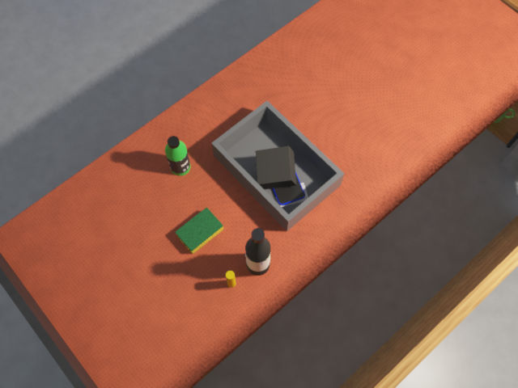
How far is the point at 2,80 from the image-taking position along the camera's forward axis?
2.752m

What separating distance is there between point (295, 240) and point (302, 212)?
81mm

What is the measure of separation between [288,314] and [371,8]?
120.2 cm

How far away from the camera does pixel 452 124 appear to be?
1641mm

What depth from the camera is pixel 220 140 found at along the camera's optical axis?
1535 mm

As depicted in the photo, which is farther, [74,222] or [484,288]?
[74,222]

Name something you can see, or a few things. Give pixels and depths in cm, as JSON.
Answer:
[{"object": "sponge", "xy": [199, 230], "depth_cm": 148.2}]

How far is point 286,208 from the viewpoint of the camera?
1534 mm

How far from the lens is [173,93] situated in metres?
2.723

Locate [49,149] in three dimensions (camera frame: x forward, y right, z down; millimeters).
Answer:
(2602, -947, -200)

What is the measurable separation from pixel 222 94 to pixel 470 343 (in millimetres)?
1409

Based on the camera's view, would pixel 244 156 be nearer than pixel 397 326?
Yes

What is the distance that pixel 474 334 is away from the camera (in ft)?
7.460

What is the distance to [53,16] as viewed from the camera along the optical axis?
290.5 centimetres

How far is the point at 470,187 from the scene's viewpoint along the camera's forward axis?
2526mm

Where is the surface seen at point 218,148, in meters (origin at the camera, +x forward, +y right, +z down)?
(1.526, -0.108, -0.121)

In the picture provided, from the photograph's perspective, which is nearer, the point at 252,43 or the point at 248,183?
the point at 248,183

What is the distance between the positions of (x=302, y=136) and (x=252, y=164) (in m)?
0.159
